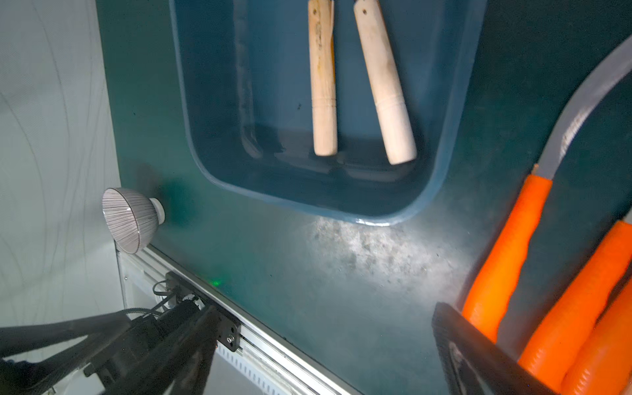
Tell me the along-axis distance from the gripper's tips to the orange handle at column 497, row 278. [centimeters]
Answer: 7.5 cm.
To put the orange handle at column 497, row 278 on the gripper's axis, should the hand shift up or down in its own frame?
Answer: Down.
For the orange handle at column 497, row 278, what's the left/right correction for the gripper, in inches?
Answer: 5.9 in to the right.
